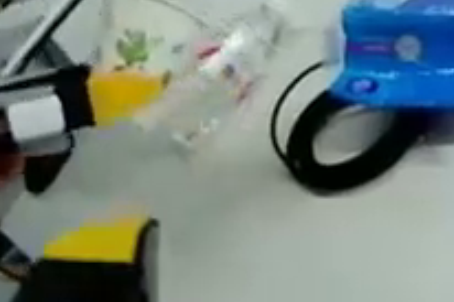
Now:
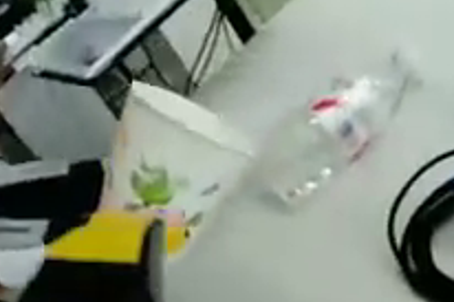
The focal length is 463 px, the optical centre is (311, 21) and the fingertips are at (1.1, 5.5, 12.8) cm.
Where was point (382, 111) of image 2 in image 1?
[259, 53]
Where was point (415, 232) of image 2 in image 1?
[297, 138]
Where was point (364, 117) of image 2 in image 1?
[245, 61]
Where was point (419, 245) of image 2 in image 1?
[302, 148]
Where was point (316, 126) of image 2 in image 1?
[202, 74]
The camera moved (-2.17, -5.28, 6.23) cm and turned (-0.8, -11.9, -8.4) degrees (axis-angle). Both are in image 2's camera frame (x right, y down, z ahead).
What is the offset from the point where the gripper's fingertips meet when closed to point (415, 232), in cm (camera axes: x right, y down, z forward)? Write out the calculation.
In image 1: (297, 138)
Lens distortion: too large to triangulate
Depth ≈ 27.8 cm
Right of the camera ≈ 6.9 cm
Down from the camera ≈ 13.9 cm
From the fingertips = (right, down, depth) − fingertips = (6.9, 13.9, 27.8) − (1.1, 5.5, 12.8) = (5.8, 8.4, 15.0) cm
Between the fingers? no
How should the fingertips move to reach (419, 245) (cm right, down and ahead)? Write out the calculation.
In image 1: (302, 148)
Lens distortion: too large to triangulate
Depth ≈ 26.5 cm
Right of the camera ≈ 6.9 cm
Down from the camera ≈ 14.3 cm
From the fingertips = (right, down, depth) − fingertips = (6.9, 14.3, 26.5) − (1.1, 5.5, 12.8) = (5.8, 8.8, 13.7) cm
Between the fingers? no
